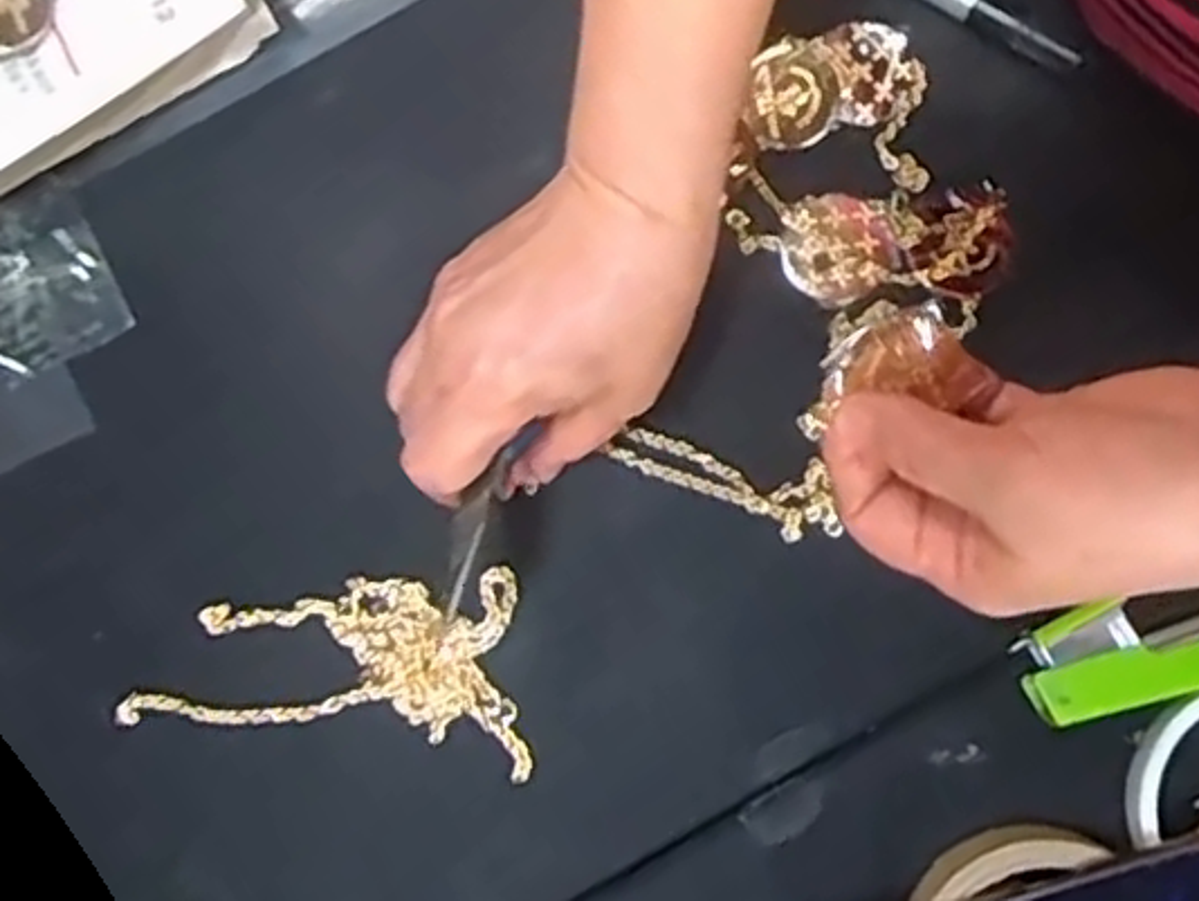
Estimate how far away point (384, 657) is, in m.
0.433
